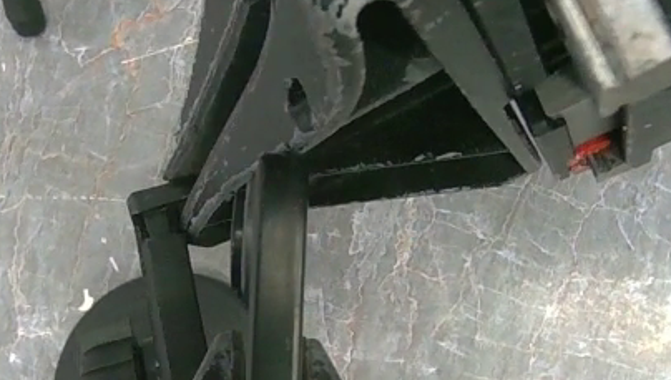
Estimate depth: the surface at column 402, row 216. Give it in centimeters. roughly 33.0 cm
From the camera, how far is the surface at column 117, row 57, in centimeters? roughly 36.6 cm
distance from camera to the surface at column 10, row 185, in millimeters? roughly 356 mm
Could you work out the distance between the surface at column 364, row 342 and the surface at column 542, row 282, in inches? roughly 3.2 in
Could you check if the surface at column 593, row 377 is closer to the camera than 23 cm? no
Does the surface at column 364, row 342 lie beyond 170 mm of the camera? yes
